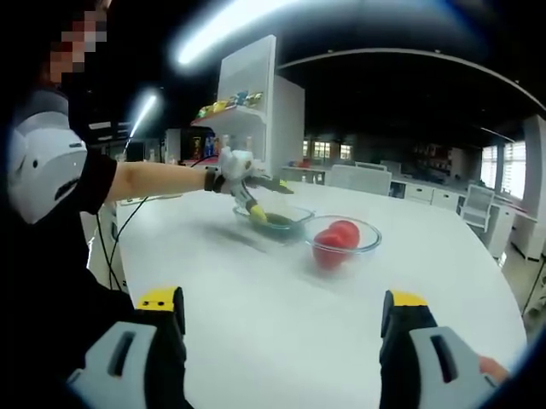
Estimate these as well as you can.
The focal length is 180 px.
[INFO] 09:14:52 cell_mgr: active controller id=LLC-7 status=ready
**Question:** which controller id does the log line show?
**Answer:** The log shows controller id LLC-7.

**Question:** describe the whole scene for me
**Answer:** A large white table in an open indoor room, with a person on the left reaching over it while wearing some kind of device on the hand. Clear bowls sit on the table, and there are shelves, chairs and counters behind. Two dark and grey gripper fingers with yellow tips show at the bottom of the frame.

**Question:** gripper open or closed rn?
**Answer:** Open, fingers wide apart

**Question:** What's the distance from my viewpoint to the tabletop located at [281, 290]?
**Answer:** 0.26 m

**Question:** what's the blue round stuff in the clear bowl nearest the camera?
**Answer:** The round things in that bowl are red, not blue.

